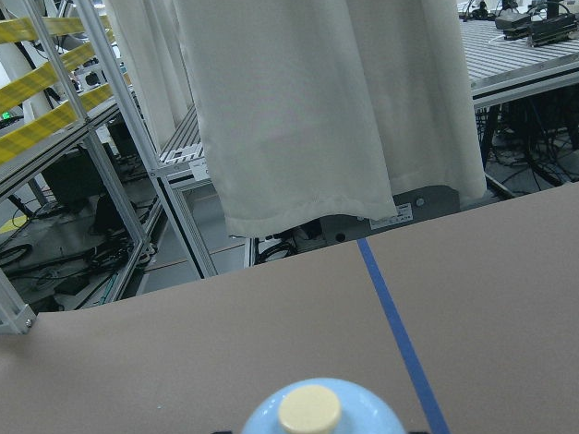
1. Which has the larger distance to the camera, the point at [343, 10] or the point at [521, 61]?
point at [521, 61]
2. Which has the larger distance to the camera, the point at [298, 354] or the point at [340, 63]?
point at [340, 63]
3. How far off is the point at [497, 54] from whoever took this picture in centimeters? Digits only.
110.0
4. How far off is the point at [421, 139] from whoever took this picture in centimeters? Digits only.
100.1
5. I'd like the distance from the camera to the point at [324, 116]. Report lengths in centimeters. Digits only.
96.3
6. what's the real distance the point at [497, 54] to the point at [421, 139]
Report lengths in centimeters. Digits only.
34.2
